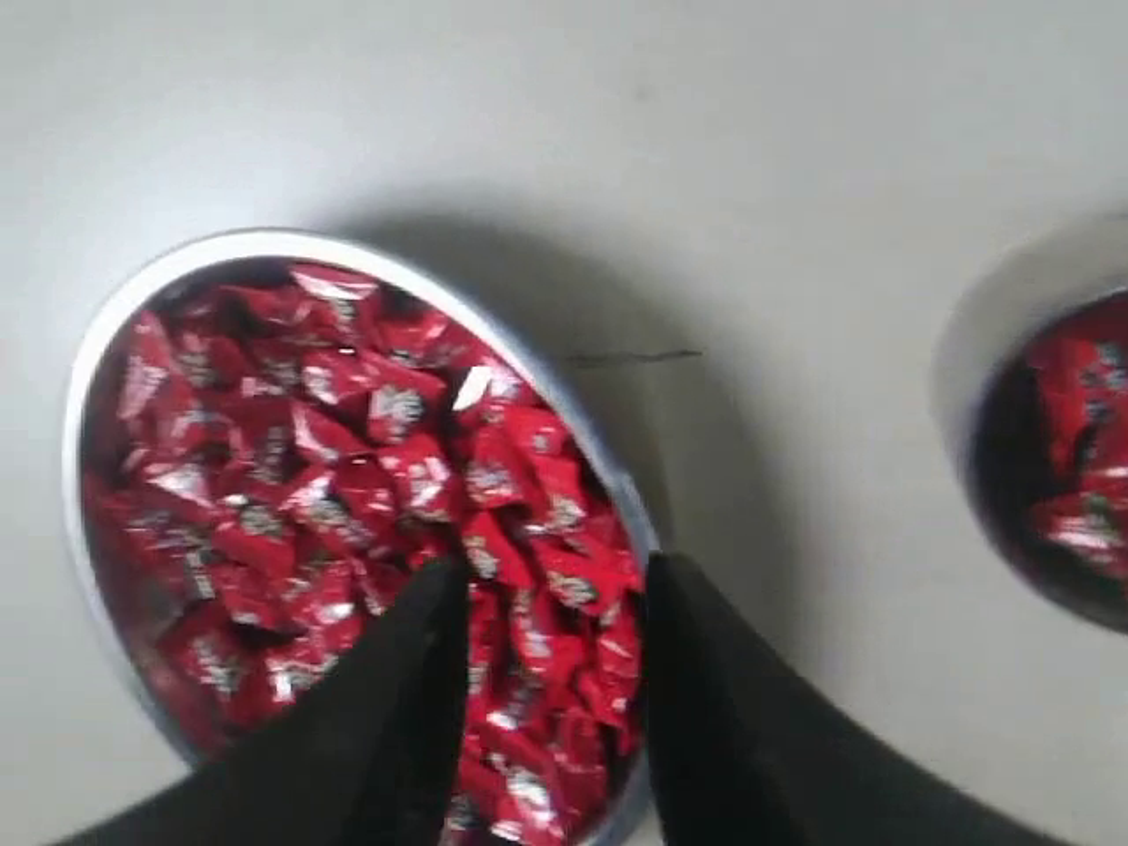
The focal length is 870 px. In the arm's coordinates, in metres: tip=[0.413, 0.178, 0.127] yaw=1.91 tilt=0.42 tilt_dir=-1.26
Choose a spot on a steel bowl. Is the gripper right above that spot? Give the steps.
Steel bowl: pixel (127, 615)
Going straight down, the gripper lands at: (764, 346)
Offset right in the image ≈ -0.222 m
Offset up in the image ≈ -0.130 m
Image right, in the arm's axes = (cos(yaw), sin(yaw)) = (cos(1.91), sin(1.91)) = (-0.333, 0.943)
Image up, in the arm's axes = (-sin(yaw), cos(yaw)) = (-0.943, -0.333)
Move = offset right · image right + offset up · image up = -0.222 · (-0.333, 0.943) + (-0.130) · (-0.943, -0.333) = (0.197, -0.166) m
Target = tip + move = (0.413, 0.178) + (0.197, -0.166) = (0.610, 0.012) m
Length of the move = √(0.197² + (-0.166)²) = 0.258 m
Lined up (within 0.02 m)? 0.258 ≥ 0.02, so no
